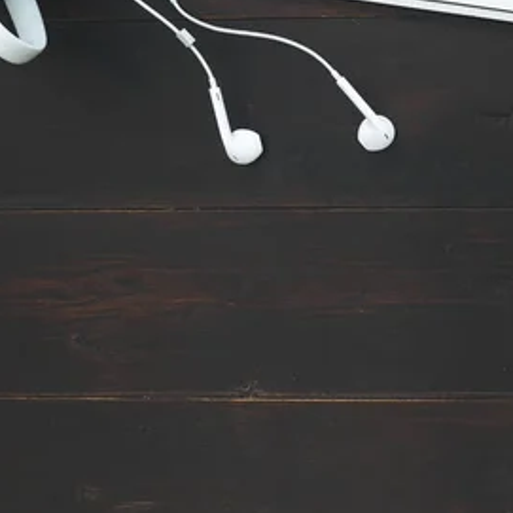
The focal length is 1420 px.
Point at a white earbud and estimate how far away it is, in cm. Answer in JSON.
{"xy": [235, 139], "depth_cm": 63.3}
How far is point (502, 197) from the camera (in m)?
0.643
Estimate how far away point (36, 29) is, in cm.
62.7
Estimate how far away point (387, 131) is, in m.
0.631
